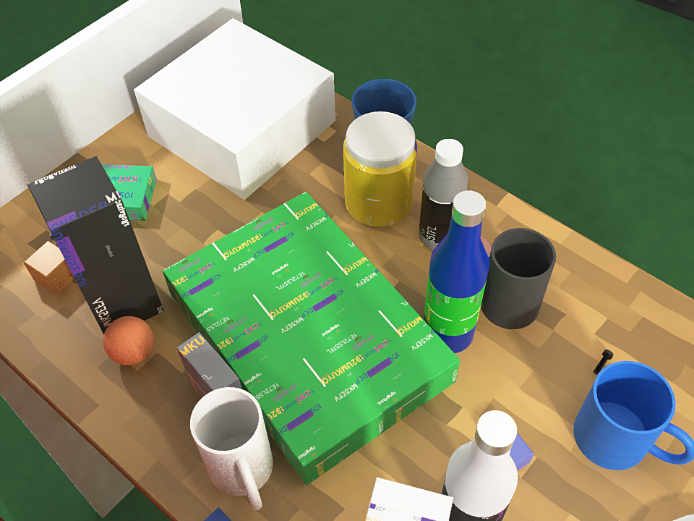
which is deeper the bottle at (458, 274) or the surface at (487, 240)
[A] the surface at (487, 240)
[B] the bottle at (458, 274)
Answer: A
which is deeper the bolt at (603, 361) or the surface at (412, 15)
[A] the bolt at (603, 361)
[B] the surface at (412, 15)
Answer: B
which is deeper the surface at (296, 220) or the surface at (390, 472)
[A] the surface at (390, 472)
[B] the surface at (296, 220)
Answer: B
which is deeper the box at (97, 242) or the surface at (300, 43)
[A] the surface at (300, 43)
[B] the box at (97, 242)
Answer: A
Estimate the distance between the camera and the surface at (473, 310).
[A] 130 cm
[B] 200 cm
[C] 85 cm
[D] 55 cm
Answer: C
